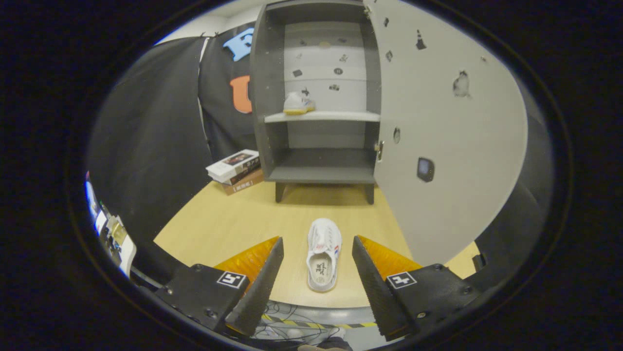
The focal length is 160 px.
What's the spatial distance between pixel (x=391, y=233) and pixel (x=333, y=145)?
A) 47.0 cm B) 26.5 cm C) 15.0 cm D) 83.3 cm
A
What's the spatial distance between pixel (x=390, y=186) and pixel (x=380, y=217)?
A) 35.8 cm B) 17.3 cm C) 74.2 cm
B
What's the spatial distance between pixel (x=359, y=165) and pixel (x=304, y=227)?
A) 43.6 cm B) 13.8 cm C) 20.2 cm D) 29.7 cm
D
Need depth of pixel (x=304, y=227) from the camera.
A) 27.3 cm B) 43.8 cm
B
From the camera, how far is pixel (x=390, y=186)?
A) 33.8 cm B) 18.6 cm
A
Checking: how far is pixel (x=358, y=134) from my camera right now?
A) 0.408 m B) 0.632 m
B
